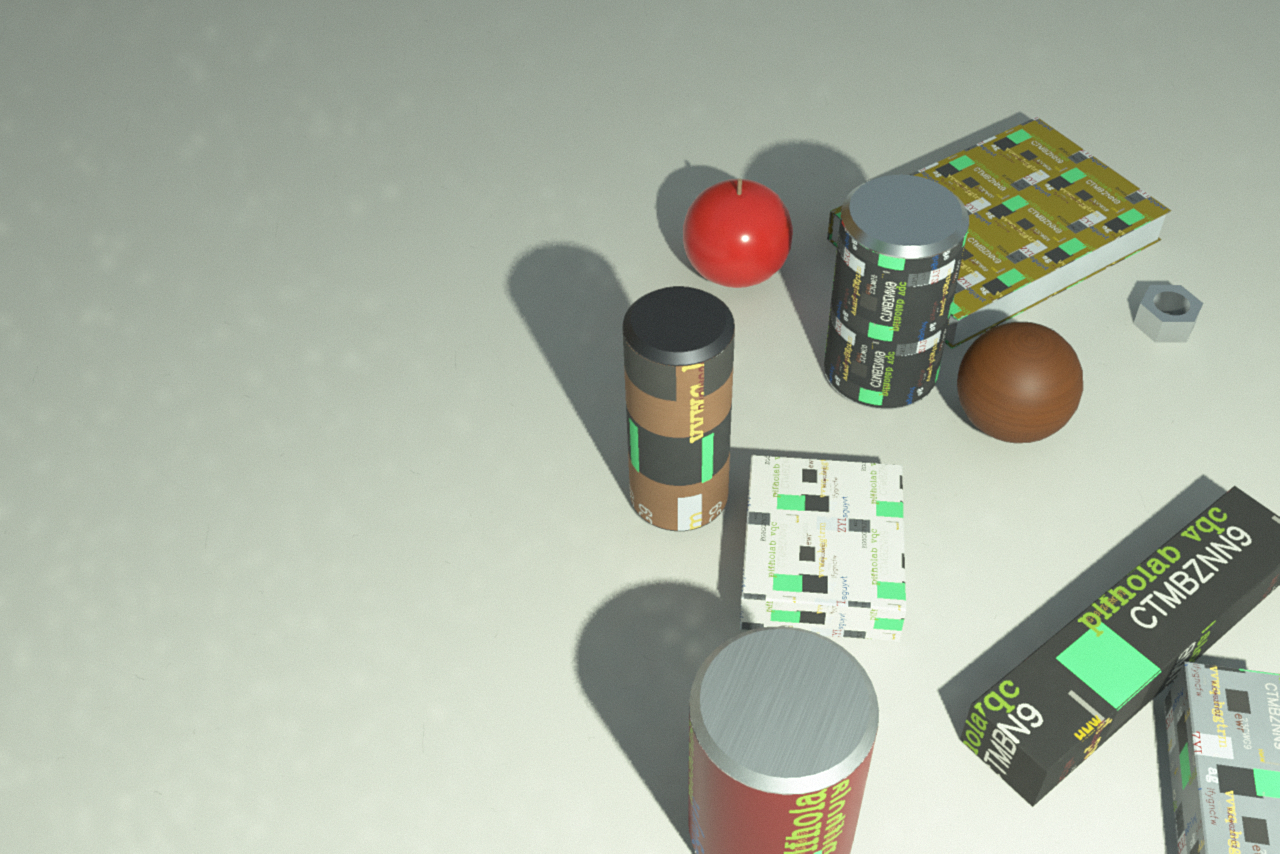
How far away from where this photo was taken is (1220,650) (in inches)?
26.25

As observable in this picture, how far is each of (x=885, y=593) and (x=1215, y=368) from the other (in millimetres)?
279

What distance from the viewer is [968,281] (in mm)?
811

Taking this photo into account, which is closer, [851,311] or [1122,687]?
[1122,687]

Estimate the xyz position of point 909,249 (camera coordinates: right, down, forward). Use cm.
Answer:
(13.6, -9.0, 68.7)

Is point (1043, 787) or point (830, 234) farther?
point (830, 234)

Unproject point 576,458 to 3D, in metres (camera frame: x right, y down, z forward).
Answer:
(-0.035, 0.018, 0.758)

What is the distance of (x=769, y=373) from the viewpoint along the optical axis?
799mm

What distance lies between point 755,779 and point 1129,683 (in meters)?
0.21

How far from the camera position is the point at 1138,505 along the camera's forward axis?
0.73 meters

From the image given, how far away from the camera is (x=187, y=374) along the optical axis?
0.81m

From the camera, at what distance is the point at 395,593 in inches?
27.58

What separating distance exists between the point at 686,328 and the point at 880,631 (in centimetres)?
17.9

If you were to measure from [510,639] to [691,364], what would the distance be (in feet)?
0.56

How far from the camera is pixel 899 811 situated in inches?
24.20

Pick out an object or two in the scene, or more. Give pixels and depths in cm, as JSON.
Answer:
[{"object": "book", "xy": [1034, 222], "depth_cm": 84.5}]

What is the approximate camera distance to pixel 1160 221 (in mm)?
855

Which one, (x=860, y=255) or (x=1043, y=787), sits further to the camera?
(x=860, y=255)
